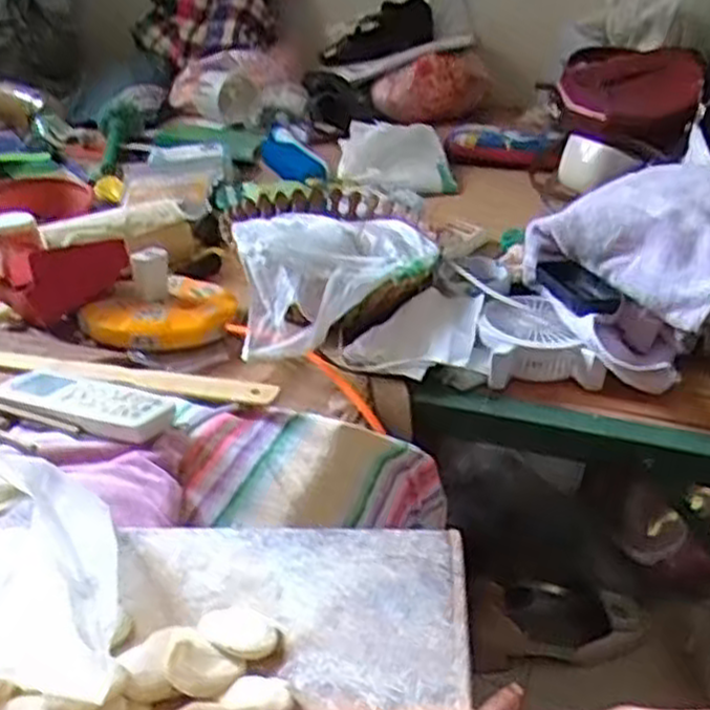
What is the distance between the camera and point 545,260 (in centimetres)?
95.0

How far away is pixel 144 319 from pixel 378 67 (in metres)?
1.080

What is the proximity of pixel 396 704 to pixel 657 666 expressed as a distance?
0.800 m

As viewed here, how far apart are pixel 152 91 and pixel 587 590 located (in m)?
1.330

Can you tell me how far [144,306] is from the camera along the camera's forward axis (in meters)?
0.881

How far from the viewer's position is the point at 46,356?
769mm

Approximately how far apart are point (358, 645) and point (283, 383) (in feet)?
1.609

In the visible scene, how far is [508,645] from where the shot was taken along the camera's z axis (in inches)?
40.72

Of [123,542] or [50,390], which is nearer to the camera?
[123,542]

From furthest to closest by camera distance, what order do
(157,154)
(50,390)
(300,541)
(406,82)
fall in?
(406,82) → (157,154) → (50,390) → (300,541)

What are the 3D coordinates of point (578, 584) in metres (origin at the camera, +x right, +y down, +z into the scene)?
(0.313, 0.323, 1.157)

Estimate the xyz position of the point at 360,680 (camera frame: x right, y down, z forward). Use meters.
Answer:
(0.002, 0.148, 0.371)

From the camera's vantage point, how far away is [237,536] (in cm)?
46.5

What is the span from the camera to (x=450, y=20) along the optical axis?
5.739ft

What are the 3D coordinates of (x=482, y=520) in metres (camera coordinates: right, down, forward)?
(0.183, 0.237, 1.177)

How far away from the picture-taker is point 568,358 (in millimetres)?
832

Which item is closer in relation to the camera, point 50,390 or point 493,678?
point 50,390

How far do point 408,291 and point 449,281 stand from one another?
0.214 feet

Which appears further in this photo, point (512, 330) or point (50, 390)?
point (512, 330)

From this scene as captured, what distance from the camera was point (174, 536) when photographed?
46.6 cm

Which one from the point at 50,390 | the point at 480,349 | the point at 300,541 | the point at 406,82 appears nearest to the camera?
the point at 300,541

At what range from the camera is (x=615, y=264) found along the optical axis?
0.901m

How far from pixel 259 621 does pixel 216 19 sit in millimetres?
1712
